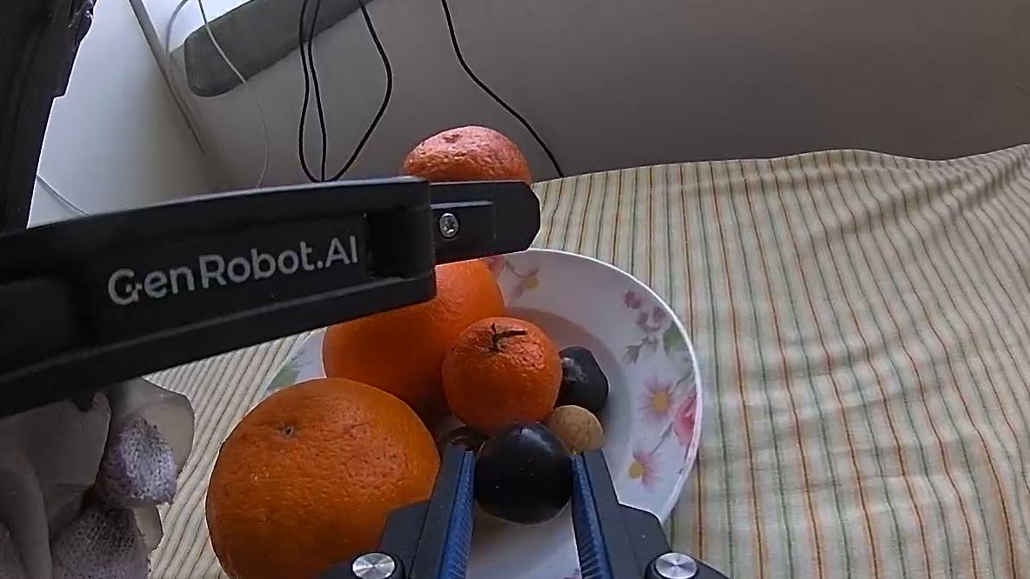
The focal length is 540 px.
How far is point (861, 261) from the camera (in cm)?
22.0
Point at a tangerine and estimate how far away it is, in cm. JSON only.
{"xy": [311, 472], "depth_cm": 12.2}
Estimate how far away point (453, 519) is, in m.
0.09
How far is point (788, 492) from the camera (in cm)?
15.6
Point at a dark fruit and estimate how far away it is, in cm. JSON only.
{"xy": [524, 464], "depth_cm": 11.2}
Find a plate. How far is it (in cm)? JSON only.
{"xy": [524, 570], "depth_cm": 14.4}
